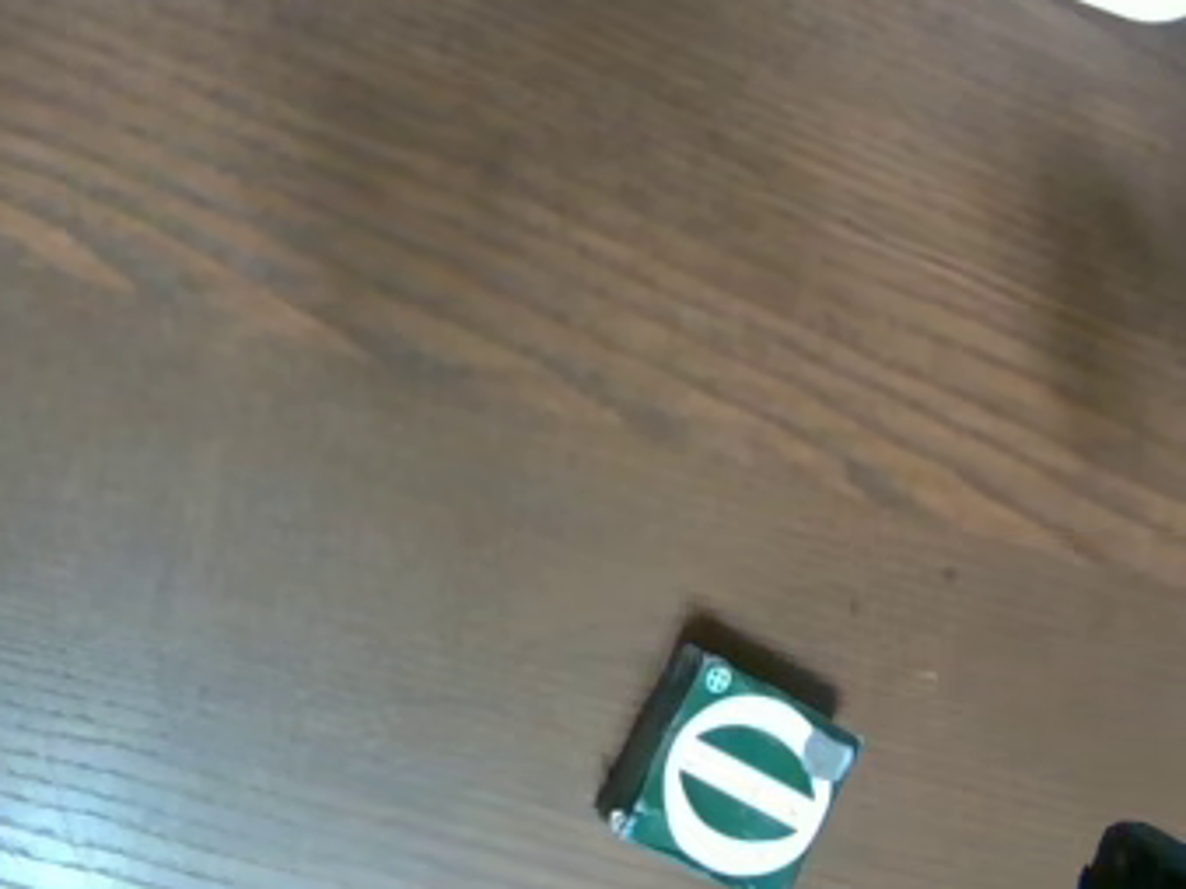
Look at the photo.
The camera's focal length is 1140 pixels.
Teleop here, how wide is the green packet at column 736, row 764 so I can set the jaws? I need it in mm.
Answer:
67
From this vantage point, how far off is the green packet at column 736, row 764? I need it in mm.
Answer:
354
